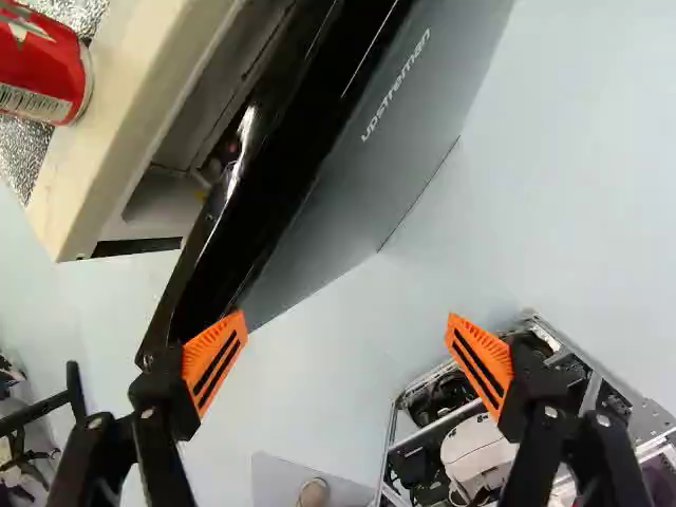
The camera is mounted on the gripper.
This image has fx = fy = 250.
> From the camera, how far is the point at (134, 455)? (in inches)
4.2 inches
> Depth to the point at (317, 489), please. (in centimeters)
112.9 centimeters
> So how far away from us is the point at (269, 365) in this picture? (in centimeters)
111.9 centimeters
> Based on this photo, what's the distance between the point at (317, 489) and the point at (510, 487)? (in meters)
1.427 meters
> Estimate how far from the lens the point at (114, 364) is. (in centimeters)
142.1 centimeters
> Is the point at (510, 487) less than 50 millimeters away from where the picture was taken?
No
